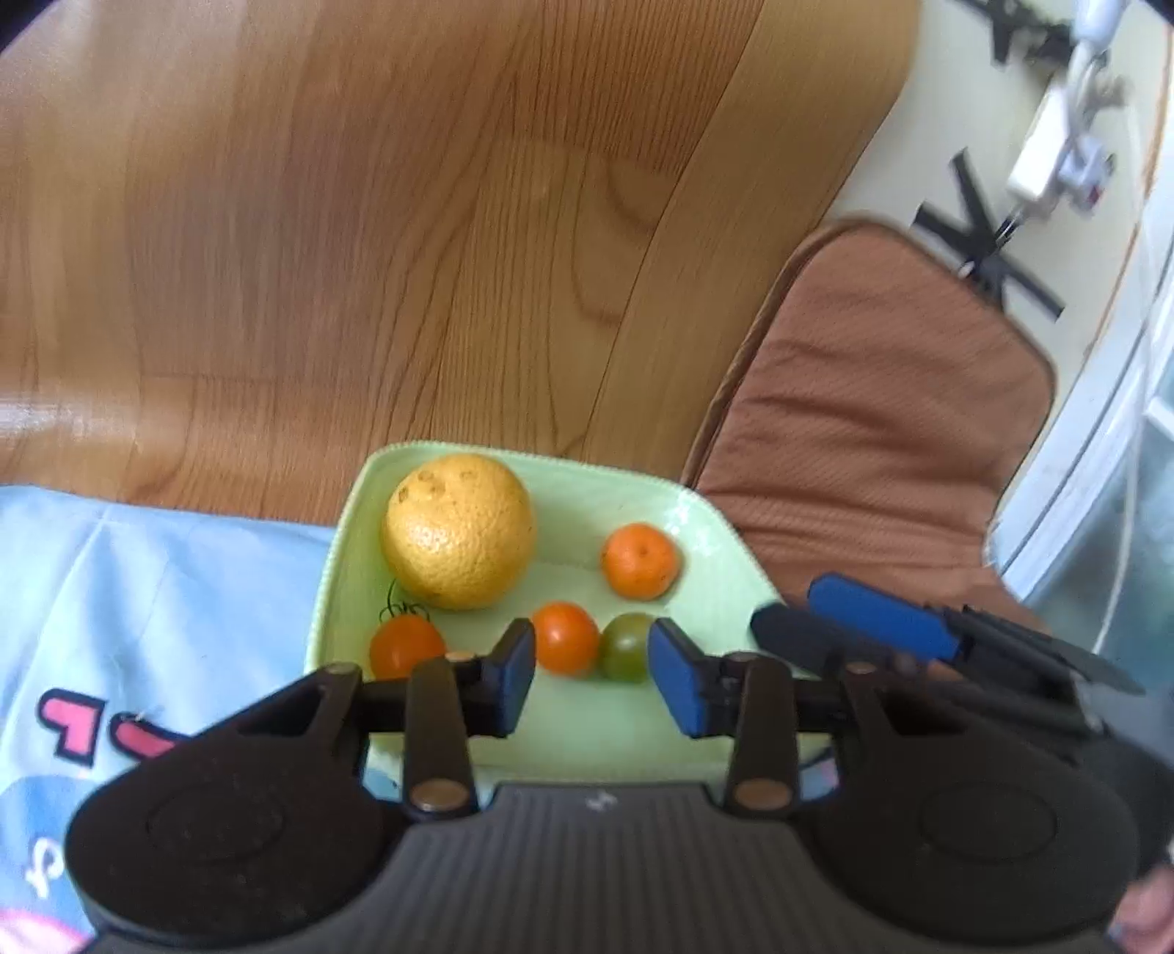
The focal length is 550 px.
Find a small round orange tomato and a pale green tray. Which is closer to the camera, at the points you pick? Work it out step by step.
Small round orange tomato: pixel (563, 637), depth ≈ 20.8 cm
Pale green tray: pixel (345, 544), depth ≈ 17.5 cm
Comparison: 17.5 < 20.8
Answer: pale green tray
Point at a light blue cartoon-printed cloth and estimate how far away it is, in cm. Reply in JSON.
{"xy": [169, 588], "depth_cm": 17.8}
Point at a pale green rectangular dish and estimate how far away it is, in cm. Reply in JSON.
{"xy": [705, 514], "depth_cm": 27.5}
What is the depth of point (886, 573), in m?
0.361
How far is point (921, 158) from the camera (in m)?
0.244
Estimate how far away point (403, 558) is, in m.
0.201
